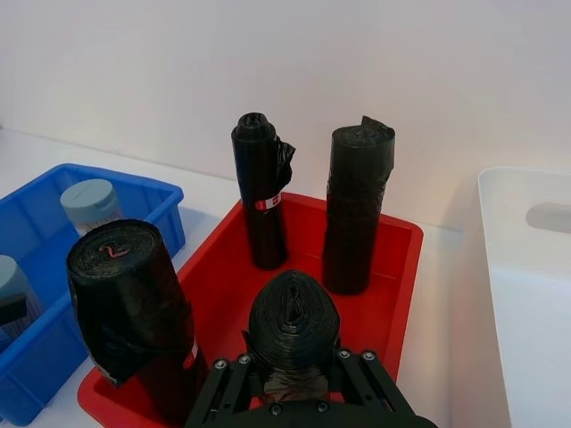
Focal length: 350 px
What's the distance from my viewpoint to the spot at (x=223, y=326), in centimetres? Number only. 32.3
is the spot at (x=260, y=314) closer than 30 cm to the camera yes
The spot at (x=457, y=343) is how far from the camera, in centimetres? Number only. 27.3
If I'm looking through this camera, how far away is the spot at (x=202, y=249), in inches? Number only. 12.1
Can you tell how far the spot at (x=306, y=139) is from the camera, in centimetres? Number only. 42.5
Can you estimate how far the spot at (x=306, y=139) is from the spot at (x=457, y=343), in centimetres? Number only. 26.8
